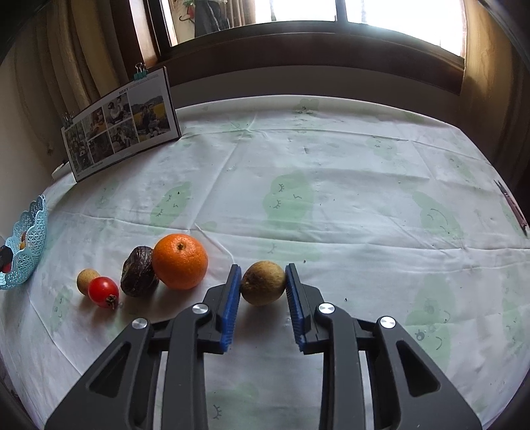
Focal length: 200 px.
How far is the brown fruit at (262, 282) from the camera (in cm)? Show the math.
True size ~ 2.5 cm
Edge pixels: (245, 271), (281, 295)
Size in the image = sqrt((281 - 245)**2 + (295 - 271)**2) = 43 px
Depth = focal length * true size / size in the image = 200 * 2.5 / 43 = 11.6 cm
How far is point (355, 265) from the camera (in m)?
0.131
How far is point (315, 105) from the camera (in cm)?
31.2
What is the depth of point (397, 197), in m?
0.166
